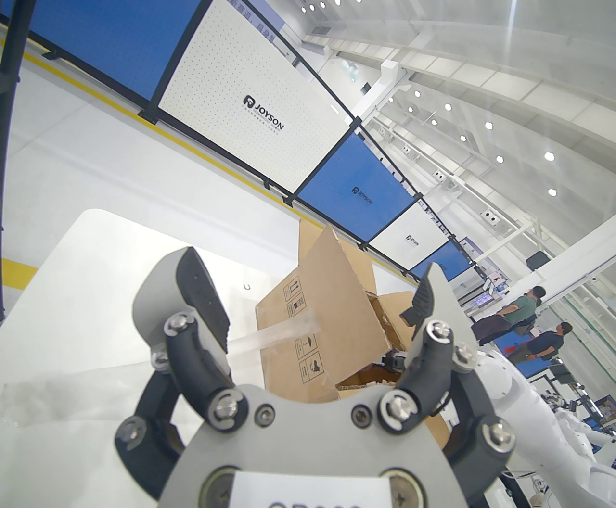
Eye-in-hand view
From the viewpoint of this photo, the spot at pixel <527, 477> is 1.84 meters away.
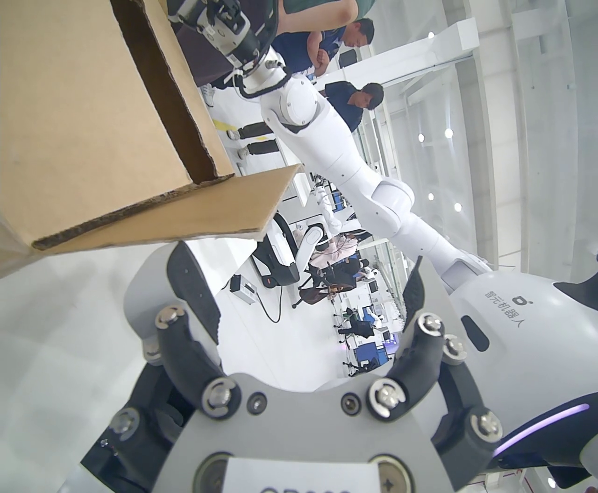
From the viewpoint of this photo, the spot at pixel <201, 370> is 0.07 meters away.
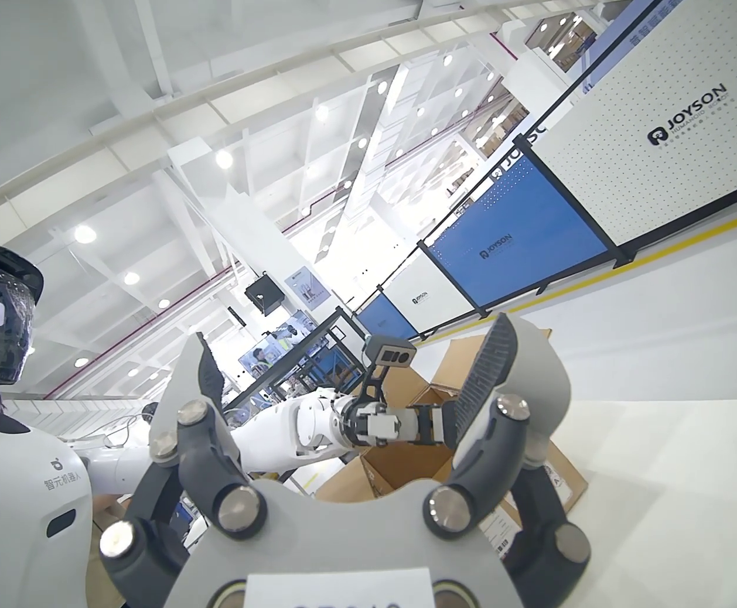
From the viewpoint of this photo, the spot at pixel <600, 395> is 1.29 meters away.
